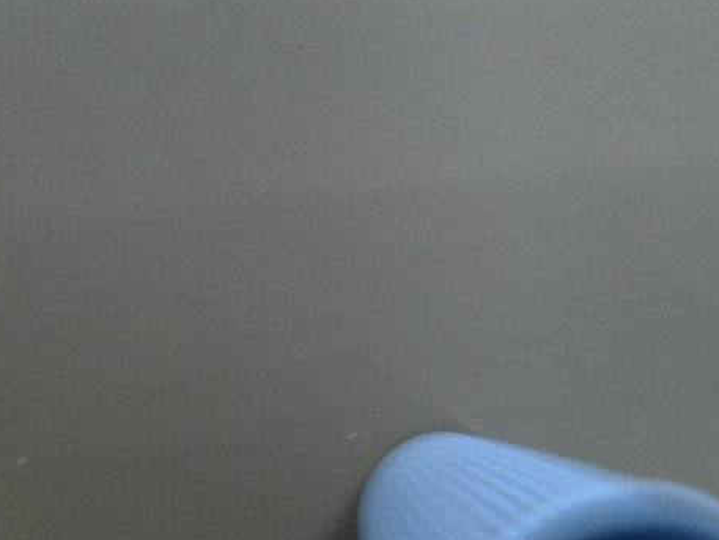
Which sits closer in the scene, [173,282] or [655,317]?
[173,282]

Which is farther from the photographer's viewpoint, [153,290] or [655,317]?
[655,317]

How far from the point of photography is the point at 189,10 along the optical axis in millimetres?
215

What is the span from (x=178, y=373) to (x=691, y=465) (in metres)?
0.164

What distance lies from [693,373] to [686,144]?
2.91 inches

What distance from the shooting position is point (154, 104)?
21.3cm

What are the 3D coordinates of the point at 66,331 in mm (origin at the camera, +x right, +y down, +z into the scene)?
(-83, 18, 208)

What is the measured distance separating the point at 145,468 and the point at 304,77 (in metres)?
0.123

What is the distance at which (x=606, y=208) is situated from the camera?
0.232 metres

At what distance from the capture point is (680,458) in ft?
0.763

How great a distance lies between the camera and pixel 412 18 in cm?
22.4

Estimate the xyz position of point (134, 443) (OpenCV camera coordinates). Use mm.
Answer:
(-65, 50, 209)

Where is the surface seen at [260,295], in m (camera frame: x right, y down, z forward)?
(-0.029, 0.007, 0.216)

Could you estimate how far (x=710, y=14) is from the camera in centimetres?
23.8

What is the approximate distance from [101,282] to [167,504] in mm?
67

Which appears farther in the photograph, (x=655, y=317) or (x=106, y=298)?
(x=655, y=317)

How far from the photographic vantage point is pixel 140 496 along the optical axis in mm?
209

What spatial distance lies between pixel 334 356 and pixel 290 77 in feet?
0.275

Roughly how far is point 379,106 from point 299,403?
0.093 meters

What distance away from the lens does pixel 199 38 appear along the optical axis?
21.5 cm

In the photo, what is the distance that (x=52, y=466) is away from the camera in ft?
0.677
